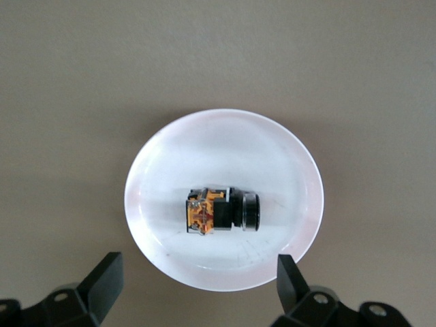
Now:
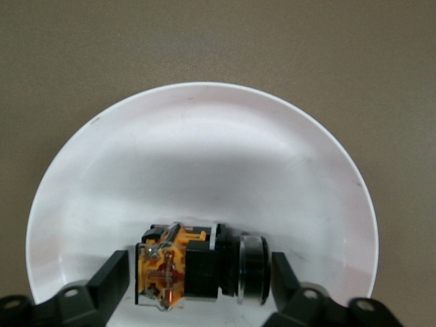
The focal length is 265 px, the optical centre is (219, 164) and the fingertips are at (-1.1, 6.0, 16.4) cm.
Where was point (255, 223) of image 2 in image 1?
[252, 186]
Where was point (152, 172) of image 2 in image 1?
[189, 159]
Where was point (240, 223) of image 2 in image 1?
[243, 186]
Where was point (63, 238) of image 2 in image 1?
[140, 199]
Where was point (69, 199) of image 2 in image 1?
[142, 177]
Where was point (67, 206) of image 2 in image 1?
[141, 181]
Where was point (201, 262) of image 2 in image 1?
[222, 209]
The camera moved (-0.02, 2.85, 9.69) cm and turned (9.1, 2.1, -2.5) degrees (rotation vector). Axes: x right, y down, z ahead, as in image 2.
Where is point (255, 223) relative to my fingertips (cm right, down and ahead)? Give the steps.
In image 1: (252, 186)
Lens distortion: small
Without the rotation = (252, 186) rotated by (-9.1, -2.1, 2.5) degrees = (241, 230)
Disparity in x = 241 − 255 = -14 px
Pixels from centre = 241 − 219 = 22 px
Depth = (focal length × move right − pixels from centre × move ahead) ÷ disparity = (265 × (-0.02) − 22 × 9.69) ÷ (-14) = (-5.3 − 213.18) ÷ (-14) = -218.48 ÷ (-14) = 15.6 cm
Right of the camera = (x − centre x) × depth ÷ focal length = (255 − 219) × 15.6 ÷ 265 = 2.1 cm
Down from the camera = (y − centre y) × depth ÷ focal length = (223 − 164) × 15.6 ÷ 265 = 3.5 cm
From the fingertips = (right, down, depth) − fingertips = (2.1, 3.5, 15.6) − (-1.1, 6.0, 16.4) = (3.2, -2.5, -0.8) cm
Between the fingers? no
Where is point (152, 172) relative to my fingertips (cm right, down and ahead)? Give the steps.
In image 1: (189, 159)
Lens distortion: small
Without the rotation = (189, 159) rotated by (-9.1, -2.1, 2.5) degrees = (178, 200)
Disparity in y = 200 − 172 = 28 px
Pixels from centre = 200 − 164 = 36 px
Depth = (focal length × move down − pixels from centre × move ahead) ÷ disparity = (265 × 2.85 − 36 × 9.69) ÷ 28 = (755.25 − 348.84) ÷ 28 = 406.41 ÷ 28 = 14.5 cm
Right of the camera = (x − centre x) × depth ÷ focal length = (152 − 219) × 14.5 ÷ 265 = -3.7 cm
Down from the camera = (y − centre y) × depth ÷ focal length = (172 − 164) × 14.5 ÷ 265 = 0.4 cm
From the fingertips = (right, down, depth) − fingertips = (-3.7, 0.4, 14.5) − (-1.1, 6.0, 16.4) = (-2.6, -5.6, -1.9) cm
Between the fingers? no
